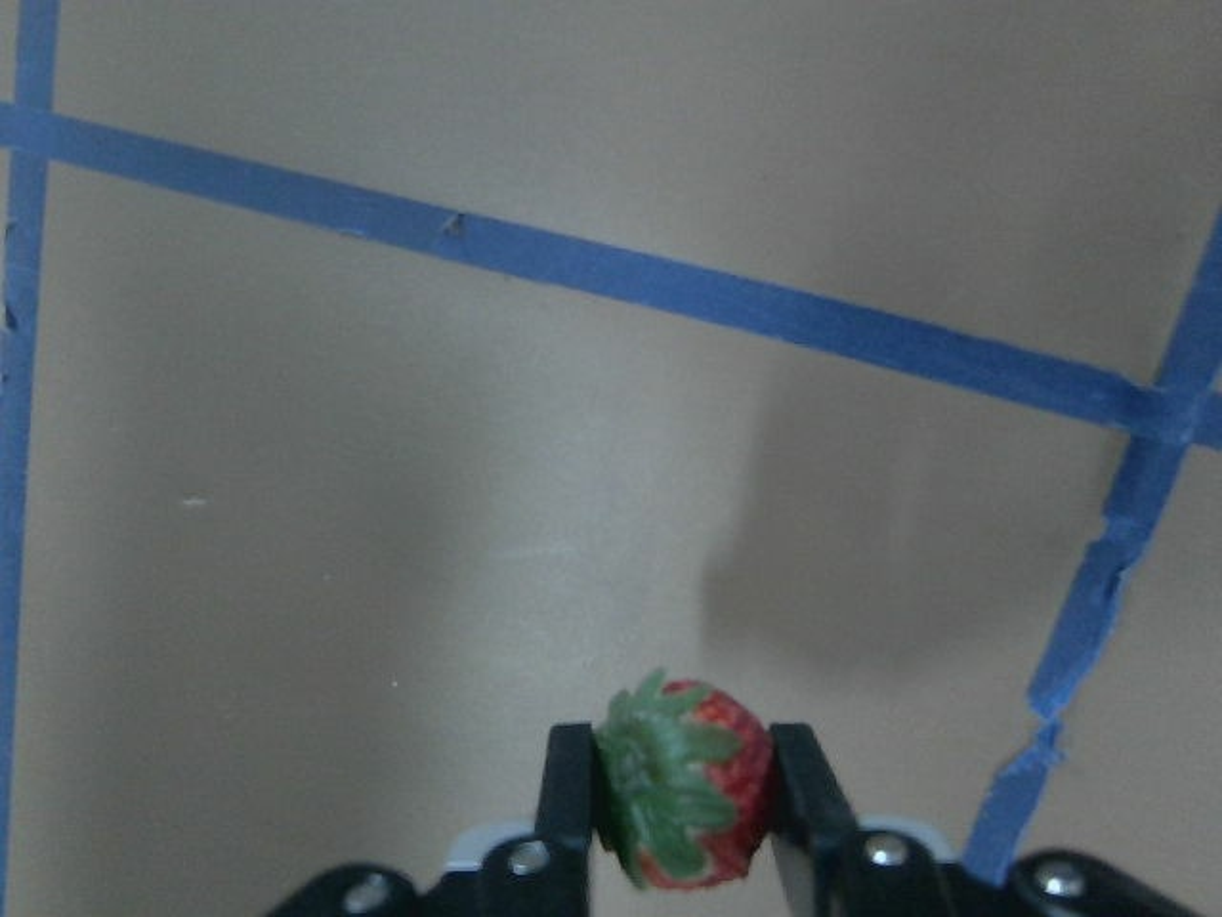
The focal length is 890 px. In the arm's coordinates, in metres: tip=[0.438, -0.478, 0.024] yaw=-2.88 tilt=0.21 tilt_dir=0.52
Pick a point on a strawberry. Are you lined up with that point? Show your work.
Strawberry: at (684, 753)
Spot straight below the gripper: (681, 780)
Gap right in the image ≈ 0.004 m
Gap up in the image ≈ 0.019 m
Image right, in the arm's axes = (cos(yaw), sin(yaw)) = (cos(-2.88), sin(-2.88)) = (-0.966, -0.259)
Image up, in the arm's axes = (-sin(yaw), cos(yaw)) = (0.259, -0.966)
Move = gap right × image right + gap up × image up = 0.004 × (-0.966, -0.259) + 0.019 × (0.259, -0.966) = (0.001, -0.019) m
New position = tip + move = (0.438, -0.478) + (0.001, -0.019) = (0.439, -0.497) m
Length of the move = √(0.001² + (-0.019)²) = 0.019 m
Lined up (within 0.02 m)? 0.019 < 0.02, so yes
